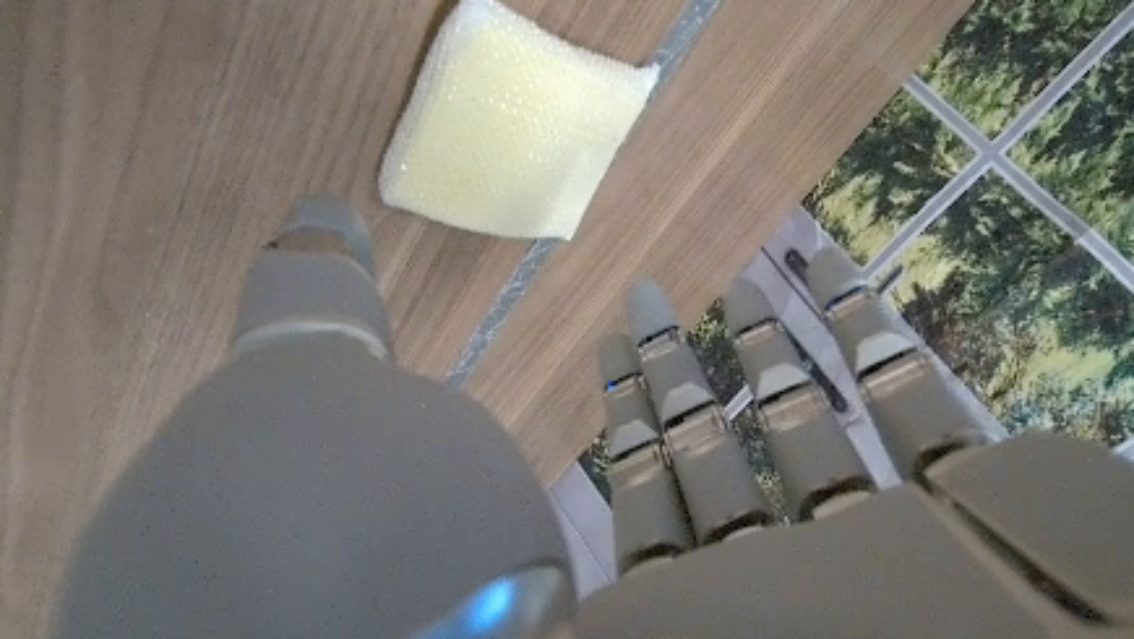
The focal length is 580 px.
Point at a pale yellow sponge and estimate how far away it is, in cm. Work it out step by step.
Position in the image: (525, 105)
Endpoints: (469, 229), (554, 38)
Size in pixels = √((554 - 469)² + (229 - 38)²) = 209 px
True size ≈ 7.8 cm
Distance = focal length · true size / size in pixels = 580 · 7.8 / 209 = 21.6 cm
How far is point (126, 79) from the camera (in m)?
0.14
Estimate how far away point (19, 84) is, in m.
0.13
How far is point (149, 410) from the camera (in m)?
0.22
